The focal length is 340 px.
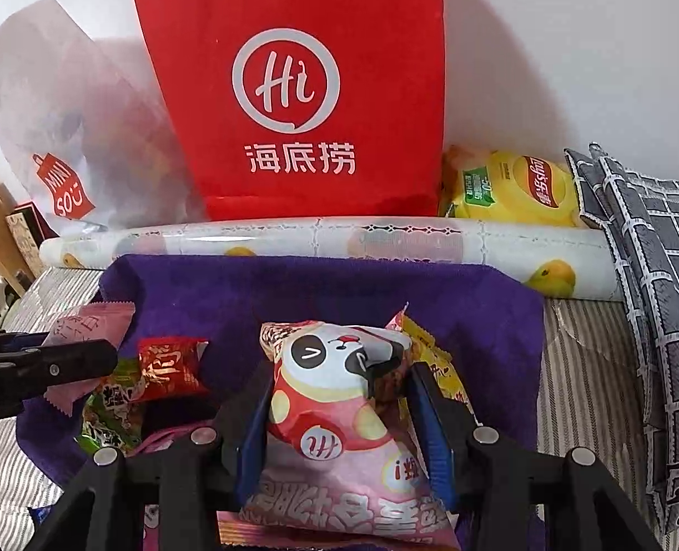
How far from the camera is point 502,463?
6.3 cm

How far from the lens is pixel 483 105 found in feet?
0.960

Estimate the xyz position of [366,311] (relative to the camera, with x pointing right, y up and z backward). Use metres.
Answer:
(0.019, -0.026, -0.245)

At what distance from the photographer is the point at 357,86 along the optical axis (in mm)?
205

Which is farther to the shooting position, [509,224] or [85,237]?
[85,237]

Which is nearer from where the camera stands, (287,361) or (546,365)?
(287,361)

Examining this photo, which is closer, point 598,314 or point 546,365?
point 546,365

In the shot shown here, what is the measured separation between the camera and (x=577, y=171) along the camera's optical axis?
0.277 m

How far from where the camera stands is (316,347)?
0.327 ft

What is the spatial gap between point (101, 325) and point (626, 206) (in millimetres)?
341

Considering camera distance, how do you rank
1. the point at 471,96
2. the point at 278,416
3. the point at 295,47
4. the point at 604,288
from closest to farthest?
the point at 278,416 < the point at 295,47 < the point at 604,288 < the point at 471,96

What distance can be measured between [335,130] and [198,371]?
0.658 ft

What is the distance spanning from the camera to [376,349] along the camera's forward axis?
0.103m

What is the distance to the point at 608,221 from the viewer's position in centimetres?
22.3

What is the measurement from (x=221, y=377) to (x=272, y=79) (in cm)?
21.4

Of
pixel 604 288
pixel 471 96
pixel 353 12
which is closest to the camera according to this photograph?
pixel 353 12

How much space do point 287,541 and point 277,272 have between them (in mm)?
200

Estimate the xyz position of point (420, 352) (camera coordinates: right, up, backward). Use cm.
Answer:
(3.7, -3.6, -15.3)

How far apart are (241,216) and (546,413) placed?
0.304 m

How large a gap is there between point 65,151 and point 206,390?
0.901 feet

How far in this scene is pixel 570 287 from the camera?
8.69 inches

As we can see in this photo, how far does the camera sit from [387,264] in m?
0.239

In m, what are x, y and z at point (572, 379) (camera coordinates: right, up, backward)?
(0.164, -0.072, -0.191)
